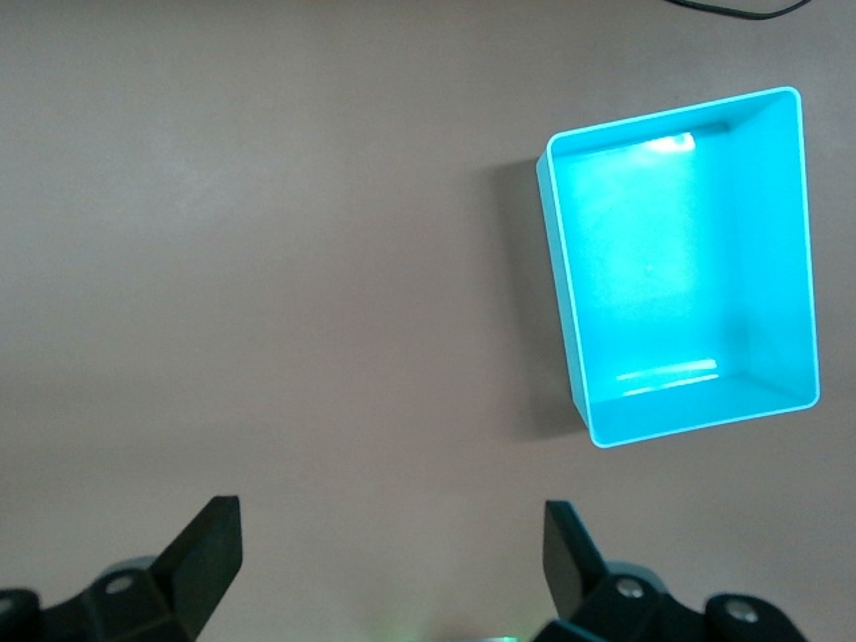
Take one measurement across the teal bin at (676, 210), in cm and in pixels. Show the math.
True span ≈ 32.0 cm
Opposite edges: (665, 111), (714, 424)
Apparent span = √((714 - 665)² + (424 - 111)²) = 317 px
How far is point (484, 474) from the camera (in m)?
0.650
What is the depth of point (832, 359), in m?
0.625
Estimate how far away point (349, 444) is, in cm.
64.2
